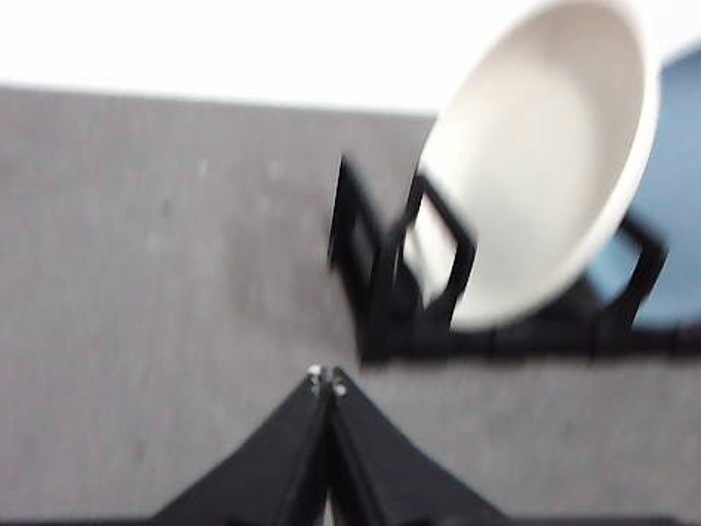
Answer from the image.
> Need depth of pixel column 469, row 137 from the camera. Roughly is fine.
Roughly 477 mm
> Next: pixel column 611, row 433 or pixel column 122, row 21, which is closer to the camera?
Pixel column 611, row 433
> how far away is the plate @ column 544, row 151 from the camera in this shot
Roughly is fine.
Roughly 418 mm
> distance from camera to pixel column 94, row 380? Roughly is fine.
Roughly 344 mm
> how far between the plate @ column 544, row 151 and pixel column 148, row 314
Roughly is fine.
Roughly 260 mm
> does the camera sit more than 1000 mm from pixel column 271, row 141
No
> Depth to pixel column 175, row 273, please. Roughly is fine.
Roughly 441 mm
